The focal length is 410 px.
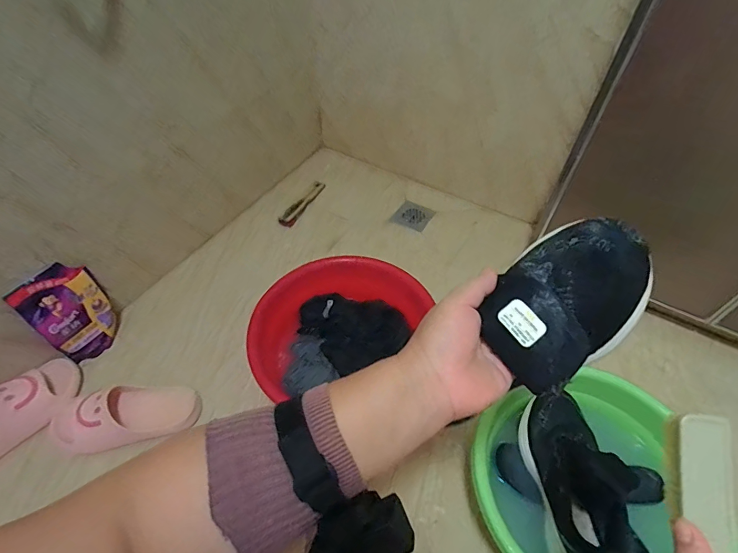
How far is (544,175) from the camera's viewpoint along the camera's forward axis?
1.03m

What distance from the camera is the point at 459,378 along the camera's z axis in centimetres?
29.0

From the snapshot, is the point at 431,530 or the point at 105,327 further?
the point at 105,327

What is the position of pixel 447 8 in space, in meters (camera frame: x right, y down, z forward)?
(0.169, -0.581, 0.899)

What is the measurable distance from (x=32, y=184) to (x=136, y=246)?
0.33 metres

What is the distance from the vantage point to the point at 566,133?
95.0 centimetres

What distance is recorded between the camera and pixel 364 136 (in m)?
1.22

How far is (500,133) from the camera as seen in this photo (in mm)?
1035

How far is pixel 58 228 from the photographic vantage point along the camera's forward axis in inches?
32.68

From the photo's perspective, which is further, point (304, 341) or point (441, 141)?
point (441, 141)

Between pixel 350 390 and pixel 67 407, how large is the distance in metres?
0.76

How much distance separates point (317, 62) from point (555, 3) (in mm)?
599

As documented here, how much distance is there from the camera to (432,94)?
41.18 inches

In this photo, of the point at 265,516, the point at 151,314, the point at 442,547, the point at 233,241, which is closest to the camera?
the point at 265,516

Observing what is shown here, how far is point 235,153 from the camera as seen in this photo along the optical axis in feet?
3.60

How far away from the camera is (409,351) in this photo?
30.0 centimetres

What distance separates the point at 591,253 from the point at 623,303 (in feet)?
0.17

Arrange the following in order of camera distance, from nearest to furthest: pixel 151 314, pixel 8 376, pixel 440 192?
1. pixel 8 376
2. pixel 151 314
3. pixel 440 192

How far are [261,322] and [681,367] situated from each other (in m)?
0.85

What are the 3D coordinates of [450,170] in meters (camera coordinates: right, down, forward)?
(0.228, -0.297, 1.162)

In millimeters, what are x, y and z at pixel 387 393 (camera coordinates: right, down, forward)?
(13, 81, 284)

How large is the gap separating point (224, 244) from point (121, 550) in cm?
92.0
